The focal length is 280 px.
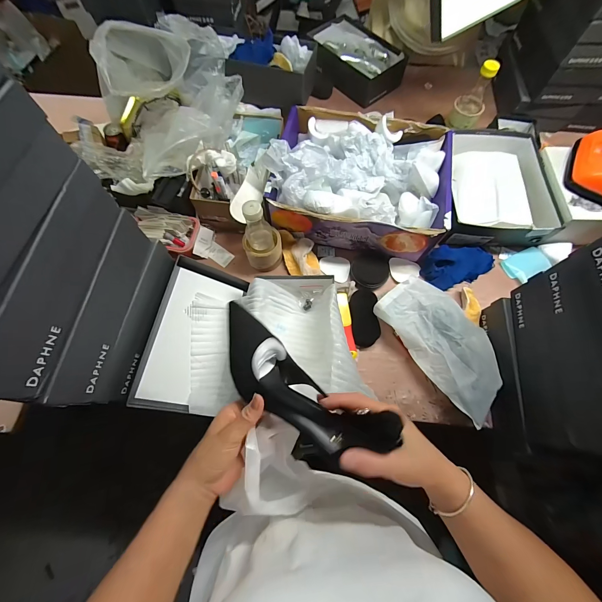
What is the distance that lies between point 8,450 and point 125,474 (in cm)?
48.7

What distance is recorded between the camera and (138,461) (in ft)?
4.79

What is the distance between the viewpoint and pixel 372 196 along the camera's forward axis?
0.66 m

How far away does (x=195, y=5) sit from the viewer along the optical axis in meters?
0.74

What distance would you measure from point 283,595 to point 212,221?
2.321 ft

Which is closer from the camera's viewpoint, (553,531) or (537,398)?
(537,398)

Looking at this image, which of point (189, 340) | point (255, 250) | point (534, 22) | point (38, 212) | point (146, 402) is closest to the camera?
point (38, 212)

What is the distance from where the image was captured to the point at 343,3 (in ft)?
6.68

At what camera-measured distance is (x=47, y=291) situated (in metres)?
0.34

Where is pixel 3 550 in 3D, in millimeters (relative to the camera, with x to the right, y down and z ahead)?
(-1186, 994, 1119)

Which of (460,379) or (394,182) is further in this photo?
(394,182)

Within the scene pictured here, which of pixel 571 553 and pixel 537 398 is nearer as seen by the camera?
pixel 537 398

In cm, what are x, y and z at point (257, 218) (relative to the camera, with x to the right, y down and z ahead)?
(-8.8, -16.8, 56.9)

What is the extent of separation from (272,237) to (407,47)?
2.671ft

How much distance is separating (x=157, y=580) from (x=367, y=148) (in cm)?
82.4

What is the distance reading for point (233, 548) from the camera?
32.9 centimetres

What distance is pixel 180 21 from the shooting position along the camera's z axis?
0.61 metres

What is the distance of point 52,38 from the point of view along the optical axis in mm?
1510

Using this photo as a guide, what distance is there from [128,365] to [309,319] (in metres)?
0.38

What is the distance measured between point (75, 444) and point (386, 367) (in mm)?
1552

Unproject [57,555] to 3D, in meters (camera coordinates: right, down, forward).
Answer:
(-1.034, 1.079, 1.190)

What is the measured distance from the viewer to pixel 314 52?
28.04 inches

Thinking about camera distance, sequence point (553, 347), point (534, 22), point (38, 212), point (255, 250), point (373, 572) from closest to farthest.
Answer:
point (373, 572) → point (38, 212) → point (553, 347) → point (255, 250) → point (534, 22)
